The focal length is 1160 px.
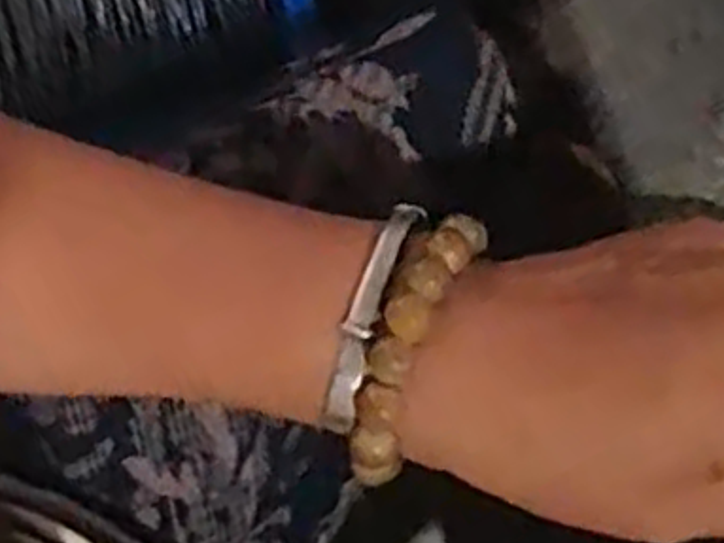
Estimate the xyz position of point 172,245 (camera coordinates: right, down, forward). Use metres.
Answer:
(-0.050, -0.007, 0.310)

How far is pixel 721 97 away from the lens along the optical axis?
328 mm

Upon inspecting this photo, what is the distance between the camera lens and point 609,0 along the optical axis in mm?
335

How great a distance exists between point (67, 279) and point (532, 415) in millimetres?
126

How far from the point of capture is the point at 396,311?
11.08 inches

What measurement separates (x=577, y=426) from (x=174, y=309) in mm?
108

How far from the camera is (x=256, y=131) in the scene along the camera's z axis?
436mm

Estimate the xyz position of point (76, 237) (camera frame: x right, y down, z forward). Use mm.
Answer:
(-75, -9, 311)

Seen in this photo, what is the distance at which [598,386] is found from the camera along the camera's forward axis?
0.888 ft

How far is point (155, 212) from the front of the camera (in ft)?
1.032

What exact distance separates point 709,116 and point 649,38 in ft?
0.095

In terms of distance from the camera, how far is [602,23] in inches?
13.12

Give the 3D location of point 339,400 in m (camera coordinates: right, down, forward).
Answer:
(-0.005, 0.032, 0.295)

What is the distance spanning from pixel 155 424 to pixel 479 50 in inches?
7.23

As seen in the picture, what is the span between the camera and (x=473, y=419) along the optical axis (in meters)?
0.282

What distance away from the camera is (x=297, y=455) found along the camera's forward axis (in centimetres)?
46.2
